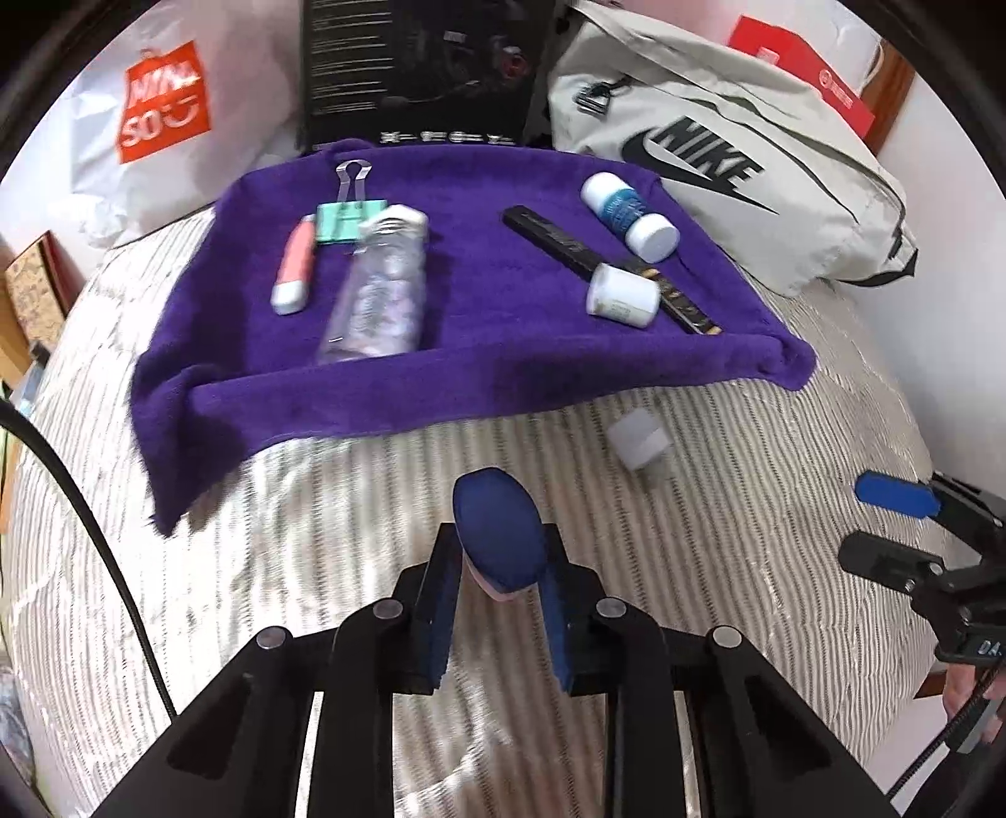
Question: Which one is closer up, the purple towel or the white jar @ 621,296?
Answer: the purple towel

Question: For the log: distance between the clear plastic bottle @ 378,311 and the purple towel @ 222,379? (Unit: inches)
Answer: 3.1in

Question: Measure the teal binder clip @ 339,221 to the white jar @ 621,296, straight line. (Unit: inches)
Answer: 6.8in

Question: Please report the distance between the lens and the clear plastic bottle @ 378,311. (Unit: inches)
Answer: 5.6in

